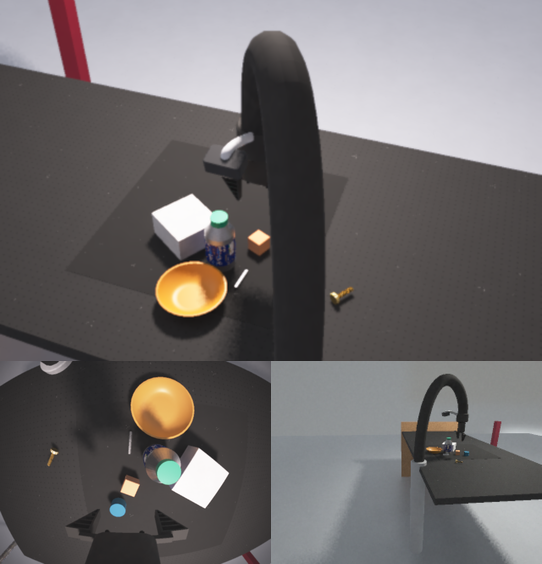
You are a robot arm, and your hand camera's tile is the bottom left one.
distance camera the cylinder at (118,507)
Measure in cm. 25.4 cm
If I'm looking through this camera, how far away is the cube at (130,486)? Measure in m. 0.242 m
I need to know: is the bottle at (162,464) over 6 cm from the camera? yes
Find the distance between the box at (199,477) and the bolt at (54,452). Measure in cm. 28.9 cm
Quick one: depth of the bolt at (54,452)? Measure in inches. 9.4 in
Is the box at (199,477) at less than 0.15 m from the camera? no
